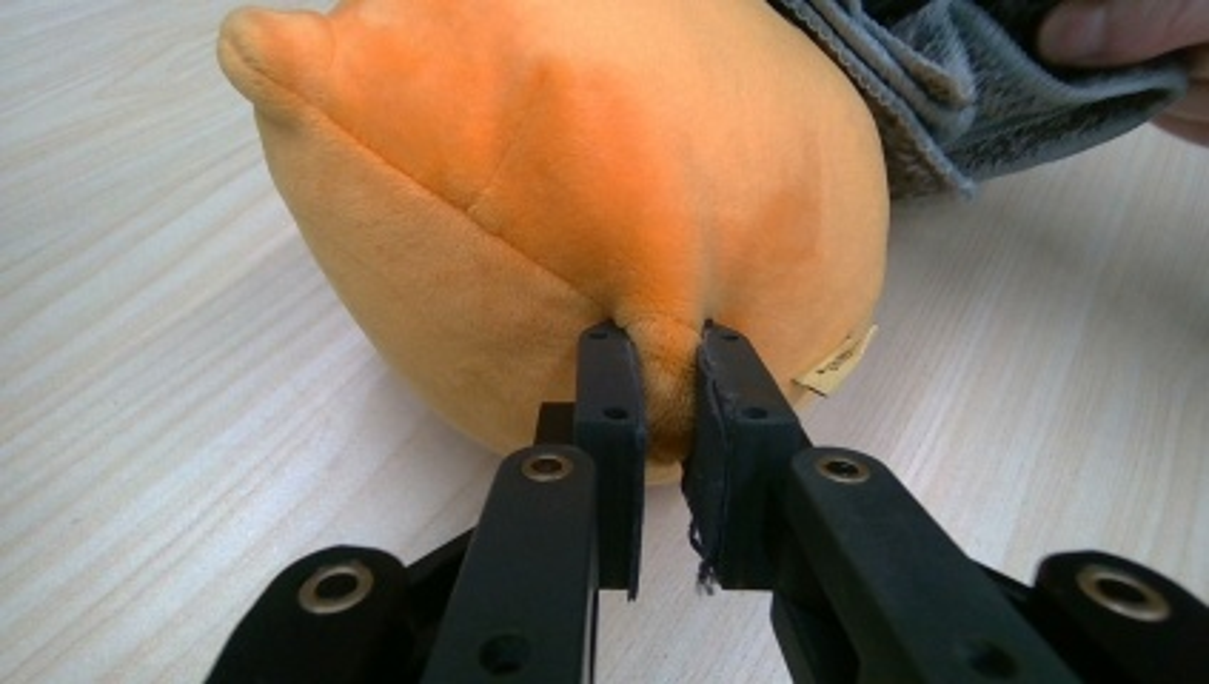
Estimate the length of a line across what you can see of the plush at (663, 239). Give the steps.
Real span ~ 11.4 cm
Endpoints: (306, 239), (885, 239)
Apparent span = 885 - 306 = 579 px
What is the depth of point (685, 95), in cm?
9.3
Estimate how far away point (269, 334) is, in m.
0.176
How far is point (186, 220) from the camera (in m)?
0.195
